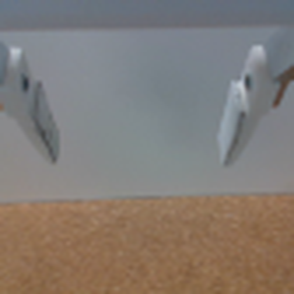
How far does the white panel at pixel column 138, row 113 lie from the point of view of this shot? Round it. 42 centimeters
